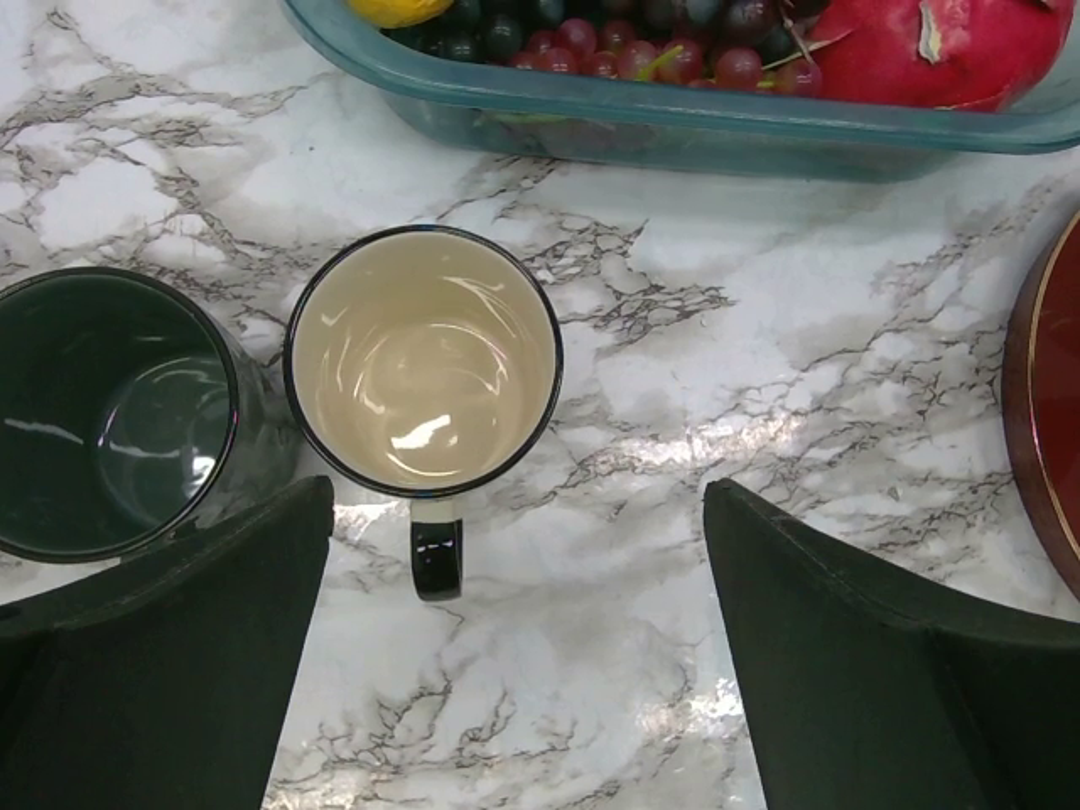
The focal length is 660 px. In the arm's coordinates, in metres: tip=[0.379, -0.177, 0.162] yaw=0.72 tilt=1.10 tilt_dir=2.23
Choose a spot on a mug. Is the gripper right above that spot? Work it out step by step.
Mug: at (144, 429)
Going straight down, the gripper lands at: (491, 527)
Gap right in the image ≈ -0.145 m
Gap up in the image ≈ 0.038 m
Image right, in the arm's axes = (cos(yaw), sin(yaw)) = (cos(0.72), sin(0.72)) = (0.752, 0.659)
Image up, in the arm's axes = (-sin(yaw), cos(yaw)) = (-0.659, 0.752)
Move = gap right * image right + gap up * image up = -0.145 * (0.752, 0.659) + 0.038 * (-0.659, 0.752) = (-0.134, -0.067) m
Goal = tip + move = (0.379, -0.177) + (-0.134, -0.067) = (0.245, -0.244) m
Length of the move = sqrt((-0.134)^2 + (-0.067)^2) = 0.150 m
Lined up (within 0.02 m)? 0.150 >= 0.02, so no
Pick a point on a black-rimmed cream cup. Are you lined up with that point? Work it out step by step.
Black-rimmed cream cup: at (426, 345)
Going straight down, the gripper lands at: (491, 527)
Gap right in the image ≈ -0.030 m
Gap up in the image ≈ 0.077 m
Image right, in the arm's axes = (cos(yaw), sin(yaw)) = (cos(0.72), sin(0.72)) = (0.752, 0.659)
Image up, in the arm's axes = (-sin(yaw), cos(yaw)) = (-0.659, 0.752)
Move = gap right * image right + gap up * image up = -0.030 * (0.752, 0.659) + 0.077 * (-0.659, 0.752) = (-0.073, 0.038) m
Goal = tip + move = (0.379, -0.177) + (-0.073, 0.038) = (0.306, -0.139) m
Length of the move = sqrt((-0.073)^2 + 0.038^2) = 0.082 m
Lined up (within 0.02 m)? 0.082 >= 0.02, so no
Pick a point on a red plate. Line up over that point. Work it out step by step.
Red plate: at (1040, 387)
Going straight down, the gripper lands at: (491, 527)
Gap right in the image ≈ 0.268 m
Gap up in the image ≈ 0.066 m
Image right, in the arm's axes = (cos(yaw), sin(yaw)) = (cos(0.72), sin(0.72)) = (0.752, 0.659)
Image up, in the arm's axes = (-sin(yaw), cos(yaw)) = (-0.659, 0.752)
Move = gap right * image right + gap up * image up = 0.268 * (0.752, 0.659) + 0.066 * (-0.659, 0.752) = (0.158, 0.226) m
Goal = tip + move = (0.379, -0.177) + (0.158, 0.226) = (0.537, 0.049) m
Length of the move = sqrt(0.158^2 + 0.226^2) = 0.276 m
Lined up already (within 0.02 m)? 0.276 >= 0.02, so no
